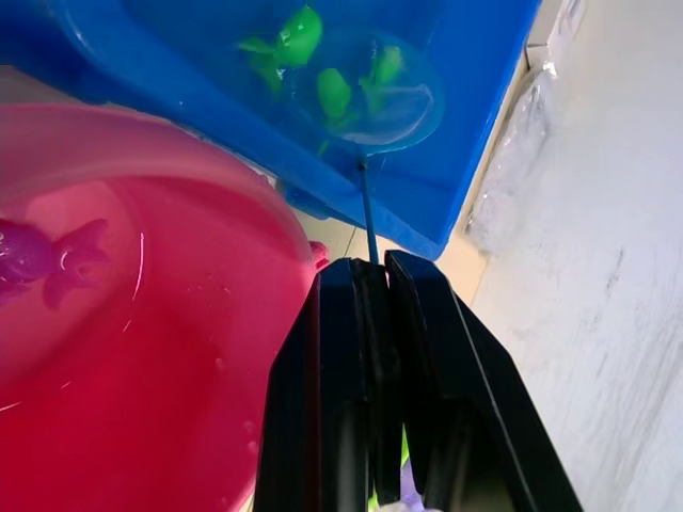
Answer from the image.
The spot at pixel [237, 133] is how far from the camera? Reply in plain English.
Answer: About 10.9 centimeters.
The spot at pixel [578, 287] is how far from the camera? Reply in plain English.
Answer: About 58.5 centimeters.
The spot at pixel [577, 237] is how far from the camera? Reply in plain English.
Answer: About 59.6 centimeters.
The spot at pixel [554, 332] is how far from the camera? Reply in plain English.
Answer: About 59.1 centimeters.
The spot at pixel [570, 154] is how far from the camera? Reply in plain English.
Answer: About 61.3 centimeters.
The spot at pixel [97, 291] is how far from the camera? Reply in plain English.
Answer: About 15.4 centimeters.
